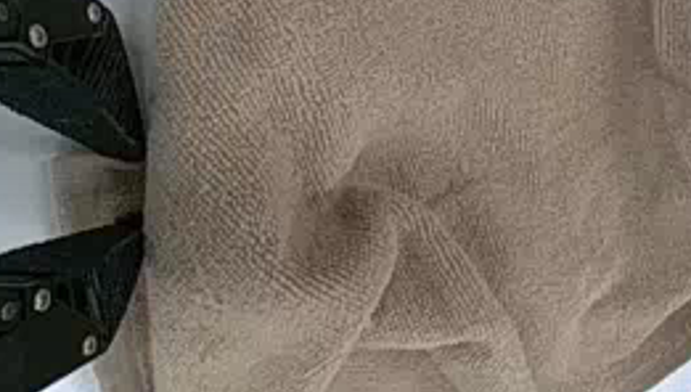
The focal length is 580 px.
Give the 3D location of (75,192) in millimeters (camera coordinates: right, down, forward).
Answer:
(-87, -1, 184)

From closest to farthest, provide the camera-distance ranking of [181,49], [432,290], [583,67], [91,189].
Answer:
[181,49] < [91,189] < [432,290] < [583,67]

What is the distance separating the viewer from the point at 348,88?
0.632 ft

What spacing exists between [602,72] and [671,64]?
29 millimetres

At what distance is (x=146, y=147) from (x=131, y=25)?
0.04 m

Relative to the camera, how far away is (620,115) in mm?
259

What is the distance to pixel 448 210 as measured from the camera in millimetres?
235

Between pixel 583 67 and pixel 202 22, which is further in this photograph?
pixel 583 67

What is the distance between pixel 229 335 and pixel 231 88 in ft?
0.24

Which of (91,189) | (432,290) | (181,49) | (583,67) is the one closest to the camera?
(181,49)

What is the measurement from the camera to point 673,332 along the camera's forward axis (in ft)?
1.02

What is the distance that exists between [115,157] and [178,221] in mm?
37

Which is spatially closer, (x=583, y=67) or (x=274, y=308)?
(x=274, y=308)

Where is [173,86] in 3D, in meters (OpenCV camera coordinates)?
(-0.050, -0.032, 0.165)

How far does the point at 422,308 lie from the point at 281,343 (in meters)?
0.06

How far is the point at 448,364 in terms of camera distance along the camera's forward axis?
0.808 ft

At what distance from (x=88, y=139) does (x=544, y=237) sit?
0.630ft

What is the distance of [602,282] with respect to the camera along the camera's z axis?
0.28 metres

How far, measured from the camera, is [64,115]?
0.17 meters

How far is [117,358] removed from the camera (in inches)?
7.87

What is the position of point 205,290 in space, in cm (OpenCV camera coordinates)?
(-4.1, 2.7, 16.8)

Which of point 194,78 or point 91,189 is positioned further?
point 91,189

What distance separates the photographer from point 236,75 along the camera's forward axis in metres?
0.17
